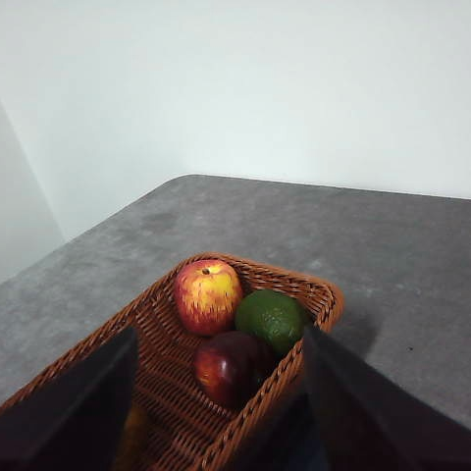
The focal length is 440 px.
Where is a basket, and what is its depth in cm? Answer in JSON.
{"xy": [308, 295], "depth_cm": 40.7}
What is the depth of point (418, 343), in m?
0.400
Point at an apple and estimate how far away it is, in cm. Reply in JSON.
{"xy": [208, 295], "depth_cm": 42.0}
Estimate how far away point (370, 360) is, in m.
0.397
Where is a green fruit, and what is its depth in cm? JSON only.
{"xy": [271, 318], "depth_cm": 38.0}
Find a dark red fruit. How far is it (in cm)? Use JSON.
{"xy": [230, 366], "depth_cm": 34.1}
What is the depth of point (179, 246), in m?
0.662
